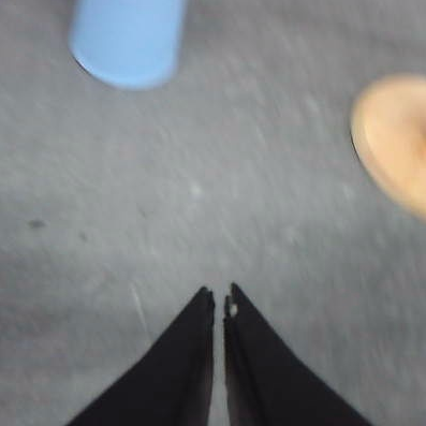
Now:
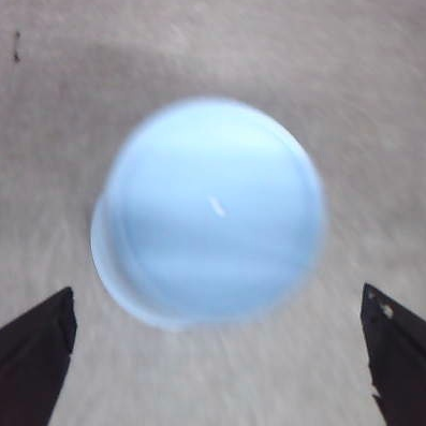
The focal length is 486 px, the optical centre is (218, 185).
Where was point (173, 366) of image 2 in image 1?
[120, 105]
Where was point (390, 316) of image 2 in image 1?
on the gripper
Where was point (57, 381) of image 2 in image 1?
on the gripper
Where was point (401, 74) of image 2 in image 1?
out of view
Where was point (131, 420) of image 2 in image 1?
[95, 126]
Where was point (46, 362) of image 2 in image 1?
on the gripper
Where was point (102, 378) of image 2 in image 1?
[77, 105]
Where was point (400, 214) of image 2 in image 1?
[249, 54]
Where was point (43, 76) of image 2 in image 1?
out of view
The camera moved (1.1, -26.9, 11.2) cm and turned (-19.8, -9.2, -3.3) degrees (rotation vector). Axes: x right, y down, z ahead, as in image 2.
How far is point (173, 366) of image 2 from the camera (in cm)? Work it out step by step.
Match in image 1: (120, 105)
Lens distortion: small
With the camera's turn undone = (120, 105) rotated by (19.8, 9.2, 3.3) degrees = (203, -87)
Disparity in y = -87 - 366 = -453 px
Pixels from centre = -87 - 185 = -272 px
Depth = (focal length * move down - pixels from centre * move ahead) / disparity = (486 * (-26.9) - (-272) * 11.2) / (-453) = (-13073.4 - (-3046.4)) / (-453) = -10027 / (-453) = 22.1 cm
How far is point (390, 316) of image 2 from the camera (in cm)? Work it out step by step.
Match in image 1: it moves with the camera, so can't triangulate
Estimated depth ~ 11.0 cm
